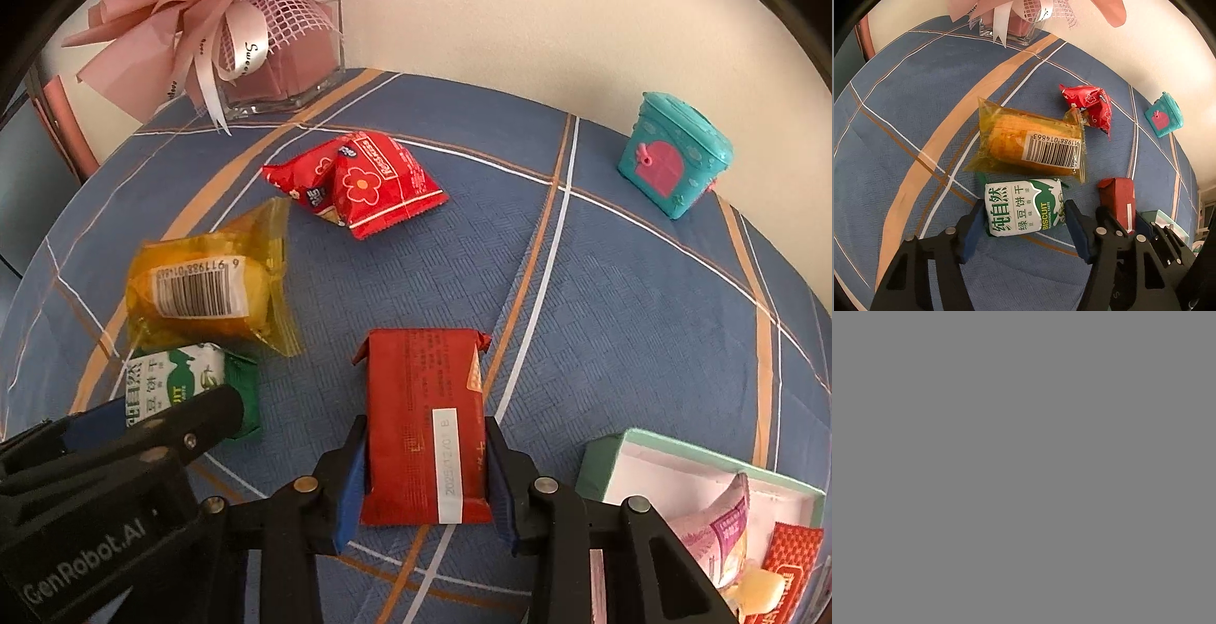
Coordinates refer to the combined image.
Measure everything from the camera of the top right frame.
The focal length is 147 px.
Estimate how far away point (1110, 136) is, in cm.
18.5
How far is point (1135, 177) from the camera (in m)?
0.177
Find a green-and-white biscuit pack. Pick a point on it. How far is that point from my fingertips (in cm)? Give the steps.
Where the fingertips would meet: pixel (1024, 203), depth: about 13.1 cm
Green-and-white biscuit pack: pixel (1015, 205), depth: about 10.3 cm
Forward = object depth - fingertip depth = 10.3 - 13.1 = -2.8 cm
Right of the fingertips: about -0.6 cm
Down from the fingertips: about -0.5 cm
Distance = sqrt(forward^2 + right^2 + down^2) = sqrt((-2.8)^2 + (-0.6)^2 + (-0.5)^2) = 2.9 cm
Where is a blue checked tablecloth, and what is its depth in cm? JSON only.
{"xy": [917, 95], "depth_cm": 13.8}
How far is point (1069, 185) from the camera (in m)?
0.150
